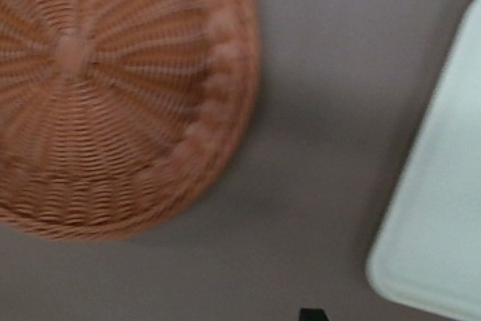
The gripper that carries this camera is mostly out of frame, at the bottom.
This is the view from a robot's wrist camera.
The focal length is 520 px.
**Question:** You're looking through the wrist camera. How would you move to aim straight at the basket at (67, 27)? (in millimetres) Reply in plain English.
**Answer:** The end effector points straight at the basket at (67, 27) after shifting 83mm left and 106mm up.

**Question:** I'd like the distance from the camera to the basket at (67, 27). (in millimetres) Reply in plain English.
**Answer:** From the viewpoint of this photo, the basket at (67, 27) is 416mm away.

